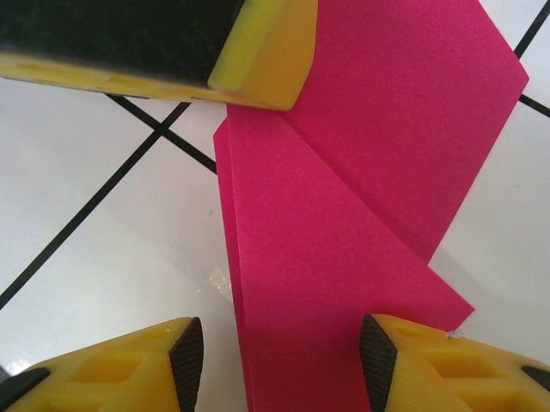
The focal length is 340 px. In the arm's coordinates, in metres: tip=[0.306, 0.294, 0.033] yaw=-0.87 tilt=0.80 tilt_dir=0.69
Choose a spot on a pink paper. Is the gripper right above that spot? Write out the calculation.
Pink paper: pixel (415, 85)
Spot straight below the gripper: (281, 333)
Gap right in the image ≈ 0.055 m
Gap up in the image ≈ 0.092 m
Image right, in the arm's axes = (cos(yaw), sin(yaw)) = (cos(-0.87), sin(-0.87)) = (0.645, -0.764)
Image up, in the arm's axes = (-sin(yaw), cos(yaw)) = (0.764, 0.645)
Move = gap right × image right + gap up × image up = 0.055 × (0.645, -0.764) + 0.092 × (0.764, 0.645) = (0.106, 0.017) m
Goal = tip + move = (0.306, 0.294) + (0.106, 0.017) = (0.412, 0.311) m
Distance to move = √(0.106² + 0.017²) = 0.107 m
Lined up (within 0.02 m)? 0.107 ≥ 0.02, so no
